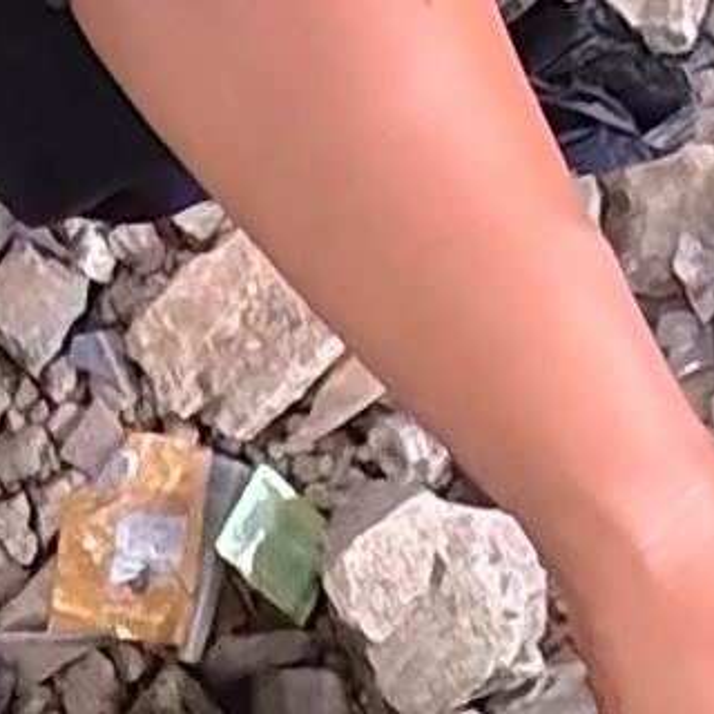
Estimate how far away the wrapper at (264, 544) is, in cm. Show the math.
Opposite edges: (223, 525), (318, 600)
Real size ≈ 6.1 cm
Apparent size = √((318 - 223)² + (600 - 525)²) = 121 px
Focal length ≈ 1320 px
Depth = focal length · real size / apparent size = 1320 · 6.1 / 121 = 66.5 cm
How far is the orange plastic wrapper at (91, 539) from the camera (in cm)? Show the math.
Opposite edges: (140, 431), (120, 637)
Real size ≈ 10.6 cm
Apparent size = √((140 - 120)² + (637 - 431)²) = 207 px
Depth = focal length · real size / apparent size = 1320 · 10.6 / 207 = 67.6 cm
